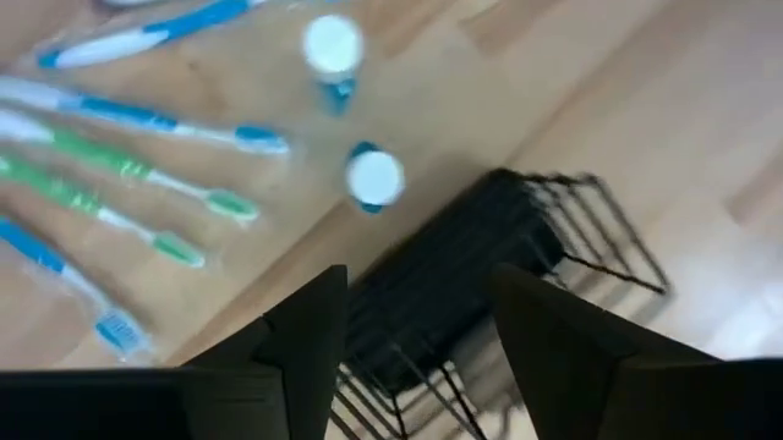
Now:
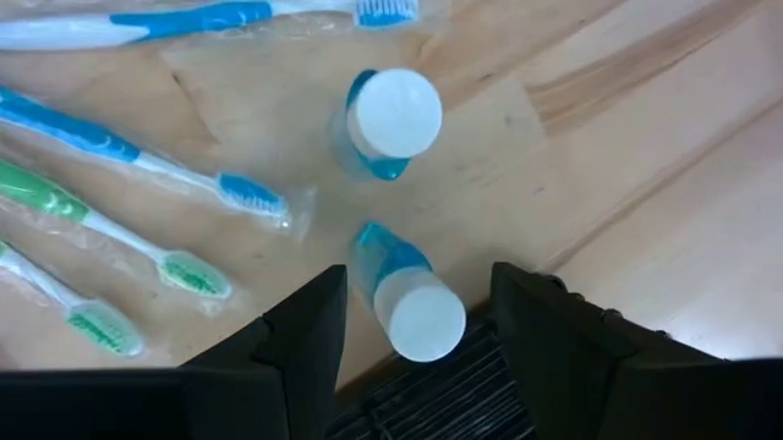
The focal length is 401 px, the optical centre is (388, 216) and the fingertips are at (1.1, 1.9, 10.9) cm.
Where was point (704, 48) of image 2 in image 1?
out of view
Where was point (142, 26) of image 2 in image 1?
[164, 30]
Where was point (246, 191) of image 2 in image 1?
[255, 138]
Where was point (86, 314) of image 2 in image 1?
[164, 241]
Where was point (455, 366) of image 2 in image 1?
[441, 244]
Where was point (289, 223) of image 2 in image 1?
[290, 155]
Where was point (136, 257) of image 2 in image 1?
[188, 197]
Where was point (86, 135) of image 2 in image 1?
[139, 116]
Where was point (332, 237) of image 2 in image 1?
[325, 164]
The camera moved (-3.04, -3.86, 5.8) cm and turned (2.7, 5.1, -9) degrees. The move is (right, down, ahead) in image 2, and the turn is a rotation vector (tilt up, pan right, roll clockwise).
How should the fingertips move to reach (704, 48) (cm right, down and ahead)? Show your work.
Match in image 1: out of view, so can't triangulate
Depth ≈ 22.2 cm
Right of the camera ≈ 17.7 cm
Down from the camera ≈ -9.5 cm
From the fingertips = (right, down, depth) − fingertips = (17.7, -9.5, 22.2) − (1.1, 1.9, 10.9) = (16.6, -11.4, 11.3) cm
Would the fingertips close on that exact spot? no
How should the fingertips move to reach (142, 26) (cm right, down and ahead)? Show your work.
Match in image 1: (164, 30)
Lens distortion: small, but the shift is too small to rely on once the turn is undone
Depth ≈ 15.9 cm
Right of the camera ≈ -9.9 cm
Down from the camera ≈ -7.7 cm
From the fingertips = (right, down, depth) − fingertips = (-9.9, -7.7, 15.9) − (1.1, 1.9, 10.9) = (-11.0, -9.6, 5.0) cm
Would the fingertips close on that exact spot? no
